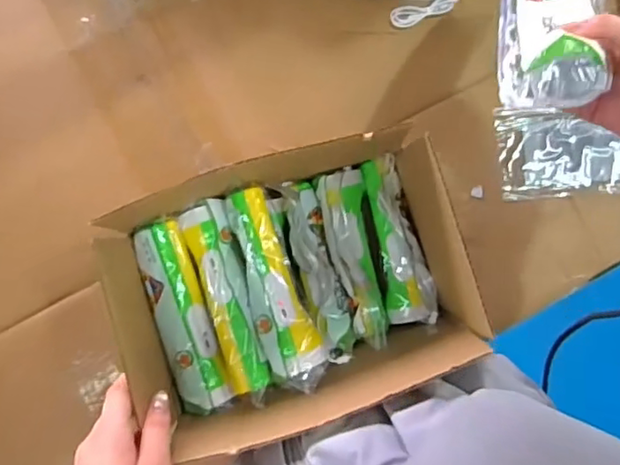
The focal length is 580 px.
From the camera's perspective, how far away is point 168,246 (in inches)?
20.54

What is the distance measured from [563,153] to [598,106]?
185 mm

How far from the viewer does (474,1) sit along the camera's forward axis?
2.102 ft

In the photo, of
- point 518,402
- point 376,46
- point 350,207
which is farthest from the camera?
point 376,46

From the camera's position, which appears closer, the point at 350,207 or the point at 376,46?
the point at 350,207

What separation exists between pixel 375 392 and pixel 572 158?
0.38 metres

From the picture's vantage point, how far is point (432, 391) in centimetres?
45.6

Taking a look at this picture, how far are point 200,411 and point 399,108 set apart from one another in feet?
1.22

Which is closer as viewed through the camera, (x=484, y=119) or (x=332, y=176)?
(x=332, y=176)

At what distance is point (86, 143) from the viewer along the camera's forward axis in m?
0.63

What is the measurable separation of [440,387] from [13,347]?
0.46 meters

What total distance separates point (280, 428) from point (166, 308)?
0.15 metres

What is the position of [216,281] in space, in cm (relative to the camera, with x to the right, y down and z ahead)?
(-8.3, 4.2, 52.6)

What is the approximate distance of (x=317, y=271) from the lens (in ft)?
1.91

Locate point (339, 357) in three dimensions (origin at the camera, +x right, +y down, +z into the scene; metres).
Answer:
(0.028, 0.116, 0.559)

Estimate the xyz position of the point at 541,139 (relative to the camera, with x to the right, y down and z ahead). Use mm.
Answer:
(265, -107, 651)

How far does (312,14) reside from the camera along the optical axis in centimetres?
65.1

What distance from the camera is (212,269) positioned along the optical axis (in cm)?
52.7

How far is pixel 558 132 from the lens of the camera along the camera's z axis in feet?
2.14

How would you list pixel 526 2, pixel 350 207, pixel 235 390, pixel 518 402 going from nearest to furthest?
pixel 518 402, pixel 526 2, pixel 235 390, pixel 350 207

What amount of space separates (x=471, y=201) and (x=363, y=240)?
0.14 m

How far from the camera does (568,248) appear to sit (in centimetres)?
66.0
